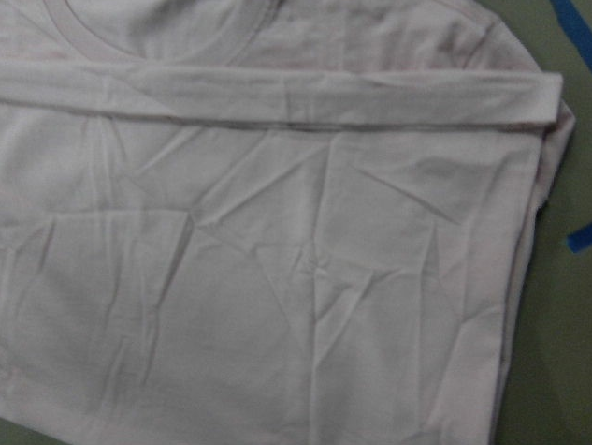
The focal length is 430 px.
How much farther the point at [6, 407] is than the point at [216, 363] from the camera: 0.046 m.
The distance between the lens and the point at [85, 52] is 0.301 m.
The point at [110, 189] has a depth from the camera of 0.308 m.
